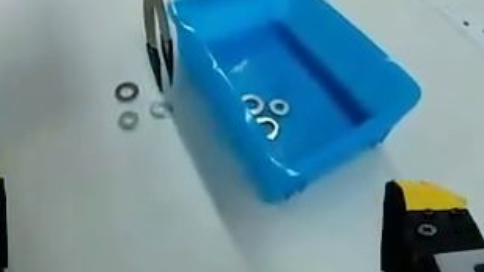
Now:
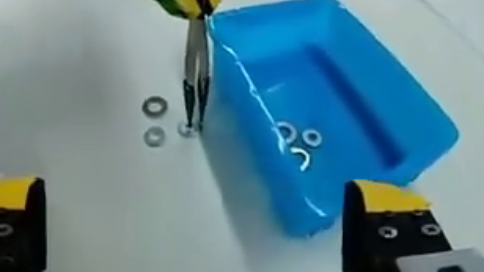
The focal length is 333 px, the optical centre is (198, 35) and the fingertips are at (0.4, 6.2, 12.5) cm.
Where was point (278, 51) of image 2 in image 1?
[241, 29]
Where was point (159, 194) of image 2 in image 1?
[137, 174]
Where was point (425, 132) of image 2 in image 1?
[388, 93]
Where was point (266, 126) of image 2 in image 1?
[232, 99]
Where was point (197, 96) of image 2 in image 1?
[162, 60]
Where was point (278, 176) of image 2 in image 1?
[250, 147]
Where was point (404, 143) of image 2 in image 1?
[369, 105]
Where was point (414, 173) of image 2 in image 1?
[382, 132]
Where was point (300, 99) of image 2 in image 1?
[266, 73]
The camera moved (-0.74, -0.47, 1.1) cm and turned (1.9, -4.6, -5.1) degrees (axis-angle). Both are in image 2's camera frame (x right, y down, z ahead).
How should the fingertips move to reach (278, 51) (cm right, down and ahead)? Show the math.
Same point in image 1: (241, 29)
Lens distortion: too large to triangulate
Depth by eye ≈ 28.7 cm
Right of the camera ≈ 7.1 cm
Down from the camera ≈ 1.3 cm
Offset = (right, down, depth) - fingertips = (7.1, 1.3, 28.7) - (0.4, 6.2, 12.5) = (6.7, -4.9, 16.2) cm
Would the fingertips close on that exact spot? no
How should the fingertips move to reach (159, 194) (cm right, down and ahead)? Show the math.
Same point in image 1: (137, 174)
Lens distortion: too large to triangulate
Depth by eye ≈ 19.0 cm
Right of the camera ≈ -2.4 cm
Down from the camera ≈ 9.9 cm
Offset = (right, down, depth) - fingertips = (-2.4, 9.9, 19.0) - (0.4, 6.2, 12.5) = (-2.8, 3.7, 6.5) cm
Would the fingertips close on that exact spot? no
